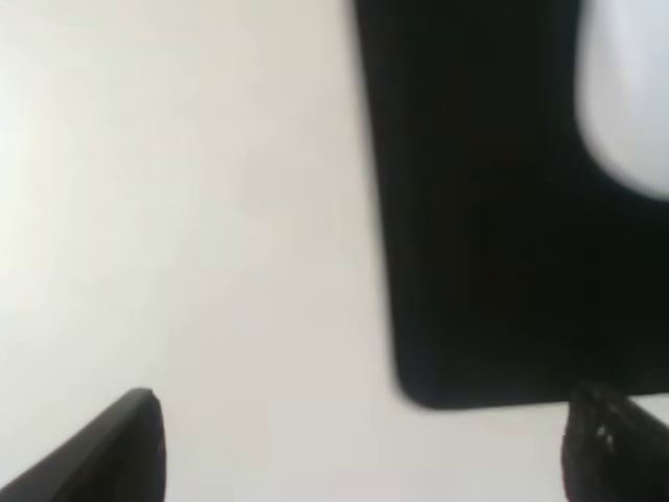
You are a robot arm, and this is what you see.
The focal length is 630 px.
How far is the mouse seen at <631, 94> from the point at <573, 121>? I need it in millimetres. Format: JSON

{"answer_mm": 20}

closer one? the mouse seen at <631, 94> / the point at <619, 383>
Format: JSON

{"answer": "mouse seen at <631, 94>"}

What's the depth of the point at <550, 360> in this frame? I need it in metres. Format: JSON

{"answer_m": 0.24}

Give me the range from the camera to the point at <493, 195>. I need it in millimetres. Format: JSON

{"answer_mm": 224}

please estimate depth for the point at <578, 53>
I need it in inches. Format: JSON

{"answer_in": 8}

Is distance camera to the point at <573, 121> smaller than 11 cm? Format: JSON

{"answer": false}

